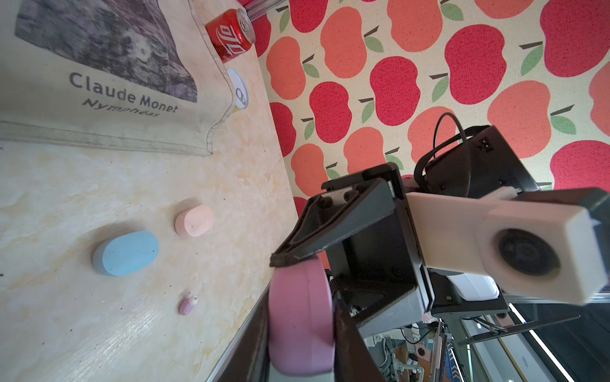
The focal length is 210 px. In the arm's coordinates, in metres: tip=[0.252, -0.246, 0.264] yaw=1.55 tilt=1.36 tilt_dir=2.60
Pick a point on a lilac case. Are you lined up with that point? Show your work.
Lilac case: at (298, 316)
Where the gripper would land if lowered straight down: (27, 315)
Error right in the picture ~ -0.014 m (measured in the arm's xy plane; from this camera angle, the point appears right of the landing spot)
Error up in the picture ~ -0.003 m
Picture right, in the arm's axes = (cos(yaw), sin(yaw)) = (cos(1.55), sin(1.55)) = (0.021, 1.000)
Picture up, in the arm's axes = (-sin(yaw), cos(yaw)) = (-1.000, 0.021)
Move = error right * picture right + error up * picture up = -0.014 * (0.021, 1.000) + (-0.003) * (-1.000, 0.021) = (0.003, -0.014) m
New position = tip + move = (0.252, -0.246) + (0.003, -0.014) = (0.255, -0.260) m
Length of the move = sqrt(0.003**2 + (-0.014)**2) = 0.014 m
Lined up (within 0.02 m)? 0.014 < 0.02, so yes
